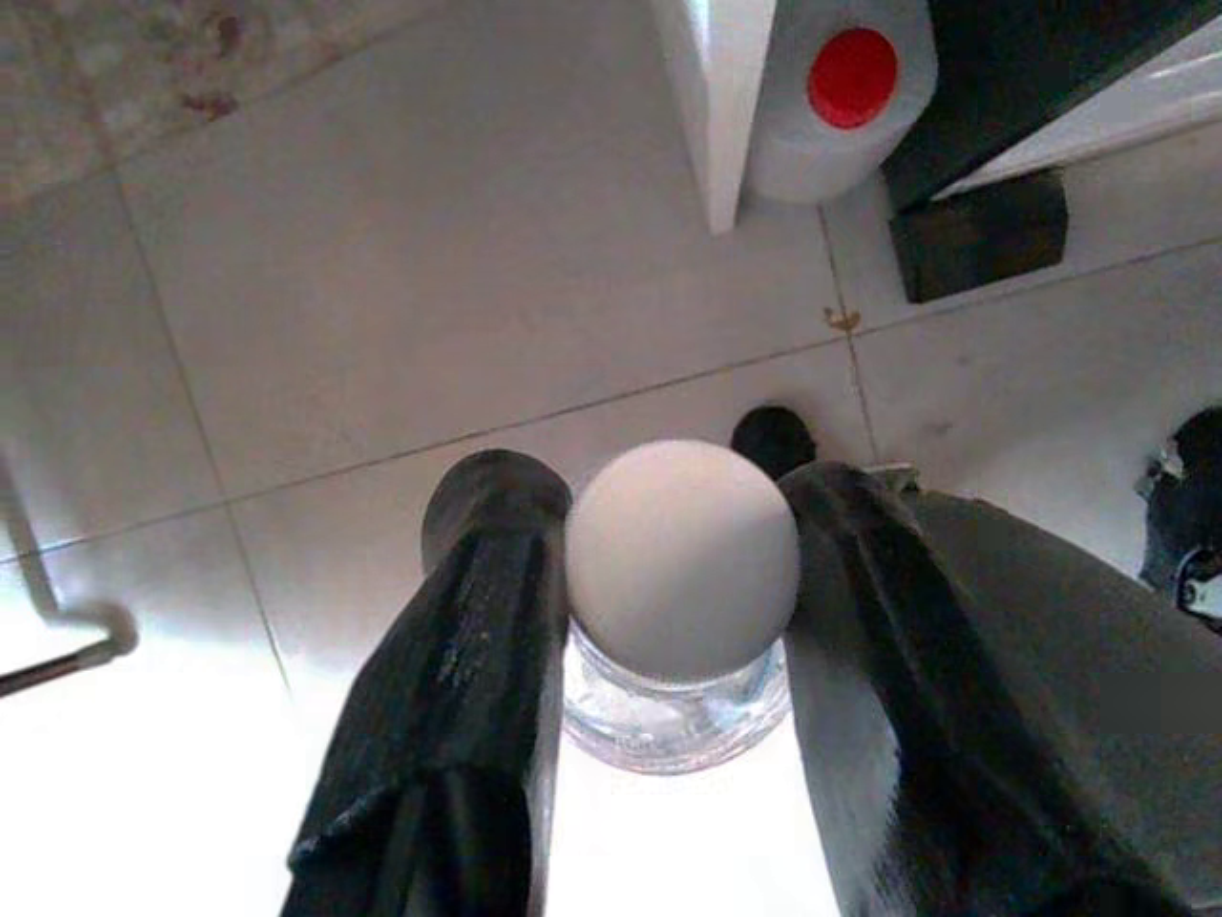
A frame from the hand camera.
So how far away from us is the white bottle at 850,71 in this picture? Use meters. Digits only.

0.405

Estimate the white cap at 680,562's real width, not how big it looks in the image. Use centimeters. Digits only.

2.5

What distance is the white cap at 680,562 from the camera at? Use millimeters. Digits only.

84

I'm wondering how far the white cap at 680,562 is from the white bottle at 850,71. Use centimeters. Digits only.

40.2

